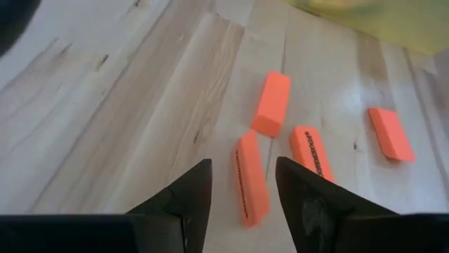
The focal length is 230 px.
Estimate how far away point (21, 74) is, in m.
0.147
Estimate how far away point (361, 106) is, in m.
0.226
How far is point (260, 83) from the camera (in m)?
0.203
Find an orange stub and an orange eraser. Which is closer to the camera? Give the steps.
Orange stub: pixel (247, 164), depth ≈ 13.9 cm
Orange eraser: pixel (271, 109), depth ≈ 17.7 cm
Comparison: 13.9 < 17.7
Closer: orange stub
